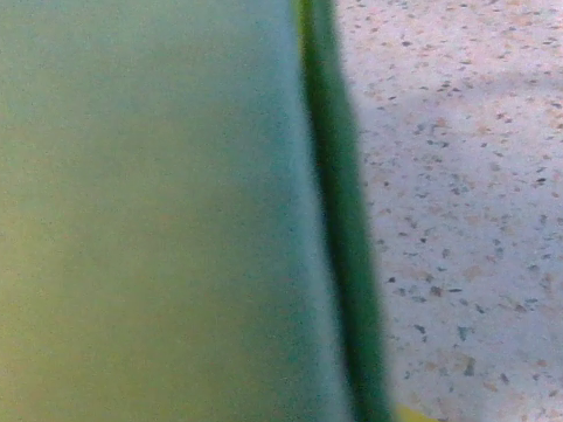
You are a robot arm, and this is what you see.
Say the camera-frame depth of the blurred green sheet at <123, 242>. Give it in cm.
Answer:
13.0 cm
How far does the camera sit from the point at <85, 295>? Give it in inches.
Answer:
4.8 in
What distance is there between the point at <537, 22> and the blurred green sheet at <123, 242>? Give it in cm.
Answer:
17.3 cm
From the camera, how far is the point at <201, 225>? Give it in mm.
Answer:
131 mm
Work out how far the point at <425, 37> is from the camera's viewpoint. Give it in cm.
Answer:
18.0 cm
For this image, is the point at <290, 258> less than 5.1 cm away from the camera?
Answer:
No
